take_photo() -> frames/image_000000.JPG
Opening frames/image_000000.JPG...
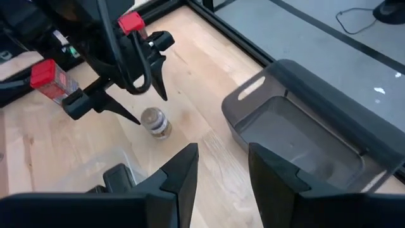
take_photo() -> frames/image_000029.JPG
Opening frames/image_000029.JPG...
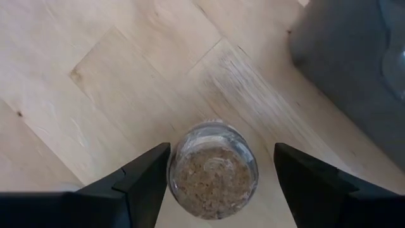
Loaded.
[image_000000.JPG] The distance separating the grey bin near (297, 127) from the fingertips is 27.3 centimetres.
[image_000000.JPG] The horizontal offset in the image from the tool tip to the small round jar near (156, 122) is 8.7 centimetres left.
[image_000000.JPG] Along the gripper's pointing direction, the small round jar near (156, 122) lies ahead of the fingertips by 20.8 centimetres.
